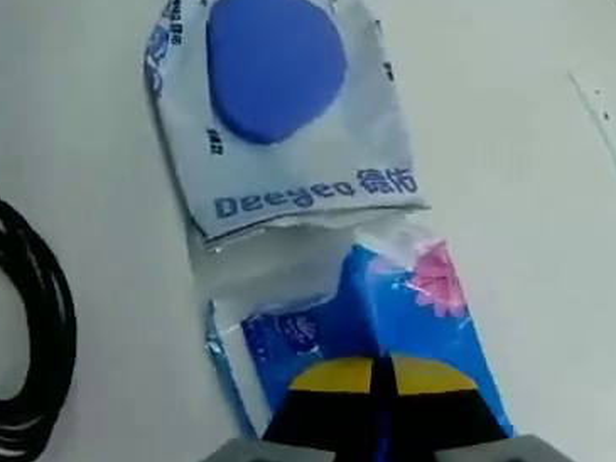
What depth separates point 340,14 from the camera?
0.19 metres

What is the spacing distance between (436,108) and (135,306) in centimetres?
19.5

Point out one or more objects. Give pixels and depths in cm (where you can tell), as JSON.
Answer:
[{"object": "white counter", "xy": [515, 91], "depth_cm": 22.4}, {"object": "flat wipes pouch", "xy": [275, 83], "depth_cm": 16.5}, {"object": "blue tissue pack", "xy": [346, 326]}]

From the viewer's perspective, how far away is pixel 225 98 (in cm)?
15.9

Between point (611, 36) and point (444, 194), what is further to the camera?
point (611, 36)

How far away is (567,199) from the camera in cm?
19.9

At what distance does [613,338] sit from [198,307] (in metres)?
0.26

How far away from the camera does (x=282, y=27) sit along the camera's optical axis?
0.578ft

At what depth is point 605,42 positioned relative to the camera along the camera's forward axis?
1.073 feet

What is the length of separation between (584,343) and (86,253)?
275 millimetres

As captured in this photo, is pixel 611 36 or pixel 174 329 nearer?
pixel 174 329

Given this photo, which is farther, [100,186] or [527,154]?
[527,154]

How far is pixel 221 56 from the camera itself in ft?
0.54

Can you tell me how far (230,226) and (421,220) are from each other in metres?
0.10

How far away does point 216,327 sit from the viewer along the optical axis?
0.14m

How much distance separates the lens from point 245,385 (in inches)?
5.20

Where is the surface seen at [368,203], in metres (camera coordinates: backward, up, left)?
(-0.150, 0.012, -0.026)

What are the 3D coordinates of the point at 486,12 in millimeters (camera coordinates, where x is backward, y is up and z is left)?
(-257, 207, -159)
